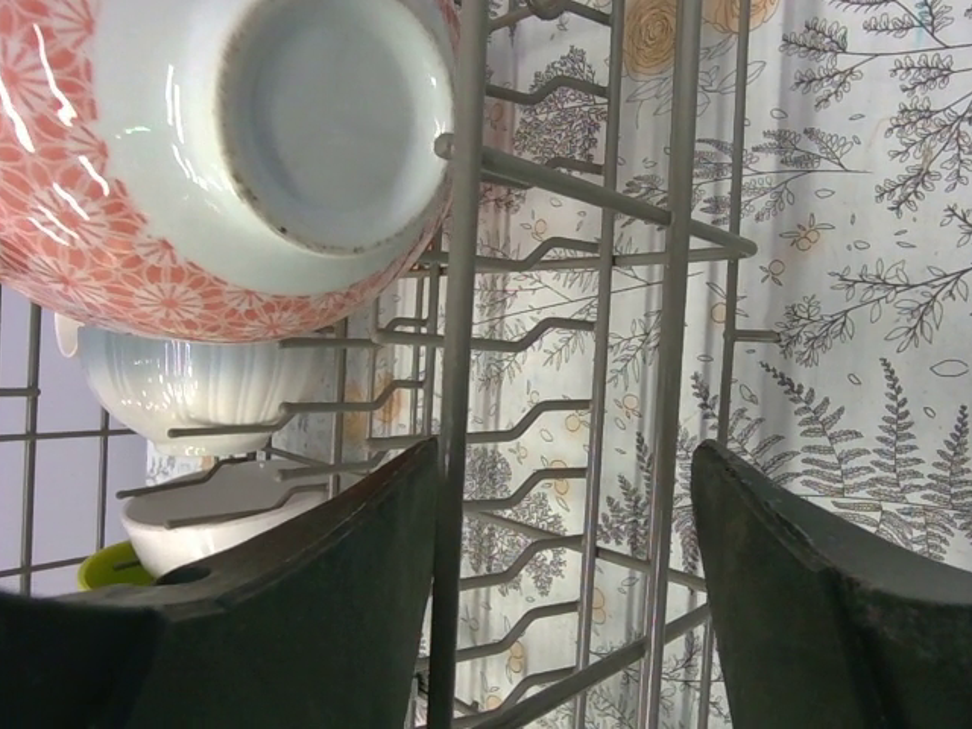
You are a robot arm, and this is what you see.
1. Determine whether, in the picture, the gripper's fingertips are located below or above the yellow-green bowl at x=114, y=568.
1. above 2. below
1
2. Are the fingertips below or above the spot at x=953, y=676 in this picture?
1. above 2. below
1
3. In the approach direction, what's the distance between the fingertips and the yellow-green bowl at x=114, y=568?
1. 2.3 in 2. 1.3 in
1
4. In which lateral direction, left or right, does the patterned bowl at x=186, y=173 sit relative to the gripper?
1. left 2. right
1
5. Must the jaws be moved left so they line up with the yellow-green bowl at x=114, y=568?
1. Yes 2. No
1
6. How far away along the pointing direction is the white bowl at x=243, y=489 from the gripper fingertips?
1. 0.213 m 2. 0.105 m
2
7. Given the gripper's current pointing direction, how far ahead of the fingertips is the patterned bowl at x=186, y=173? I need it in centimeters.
0.9 cm
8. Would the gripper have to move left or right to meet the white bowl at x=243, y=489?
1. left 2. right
1
